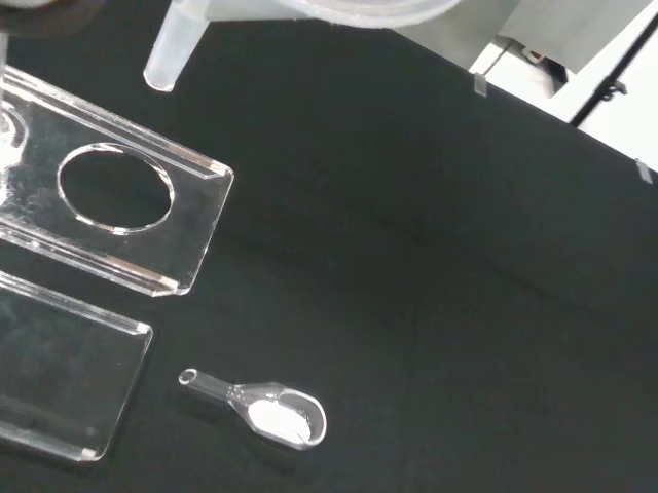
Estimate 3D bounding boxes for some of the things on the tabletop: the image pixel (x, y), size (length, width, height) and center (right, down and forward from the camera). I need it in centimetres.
- clear glass weighing funnel: [289, 417], [10.3, 3.1, 1.8], [-5.0, 10.9, 42.6] cm

